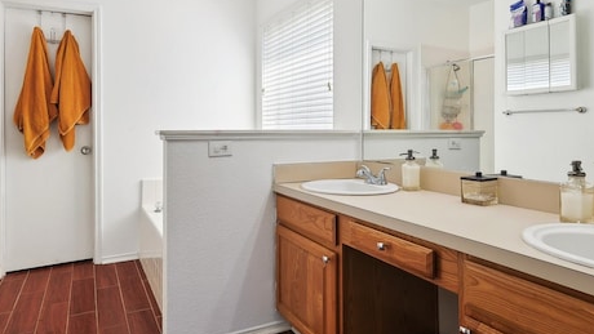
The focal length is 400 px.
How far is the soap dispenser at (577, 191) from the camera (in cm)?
126.4
